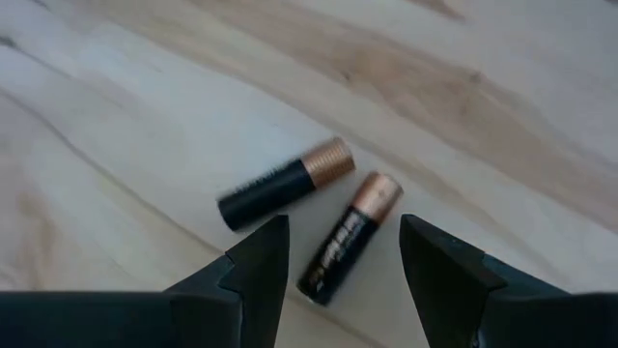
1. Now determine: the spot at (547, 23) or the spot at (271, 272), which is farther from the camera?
the spot at (547, 23)
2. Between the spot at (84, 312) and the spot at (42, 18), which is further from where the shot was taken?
the spot at (42, 18)
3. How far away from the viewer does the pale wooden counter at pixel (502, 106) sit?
4.8 in
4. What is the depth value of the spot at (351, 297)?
4.4 in
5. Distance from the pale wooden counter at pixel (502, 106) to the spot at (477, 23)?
1.4 in
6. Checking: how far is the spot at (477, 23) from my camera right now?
5.0 in
